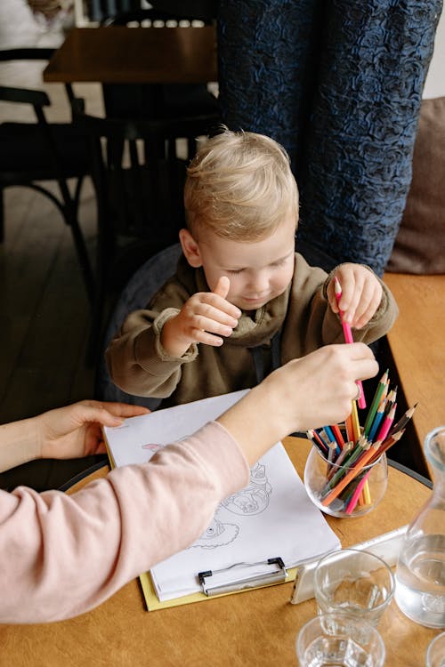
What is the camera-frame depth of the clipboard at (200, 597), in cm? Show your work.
Opposite edges: (139, 586), (295, 580)
Physical span across the view ≈ 19.8 cm
Span in pixels = √((295 - 139)² + (586 - 580)²) = 156 px
Focal length ≈ 710 px
Distance from the camera = focal length · physical span / span in pixels = 710 · 19.8 / 156 = 90.1 cm
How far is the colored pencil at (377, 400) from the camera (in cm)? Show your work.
Opposite edges: (388, 373), (365, 436)
Physical span across the view ≈ 8.9 cm
Span in pixels = √((388 - 365)² + (436 - 373)²) = 67 px
Distance from the camera = focal length · physical span / span in pixels = 710 · 8.9 / 67 = 94.3 cm
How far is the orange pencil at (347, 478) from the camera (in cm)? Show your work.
Opposite edges: (381, 444), (324, 506)
Physical span across the view ≈ 11.2 cm
Span in pixels = √((381 - 324)² + (506 - 444)²) = 84 px
Distance from the camera = focal length · physical span / span in pixels = 710 · 11.2 / 84 = 94.7 cm
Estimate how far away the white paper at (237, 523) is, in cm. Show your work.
Opposite edges: (196, 401), (258, 578)
Physical span across the view ≈ 26.4 cm
Span in pixels = √((258 - 196)² + (578 - 401)²) = 188 px
Distance from the camera = focal length · physical span / span in pixels = 710 · 26.4 / 188 = 99.7 cm
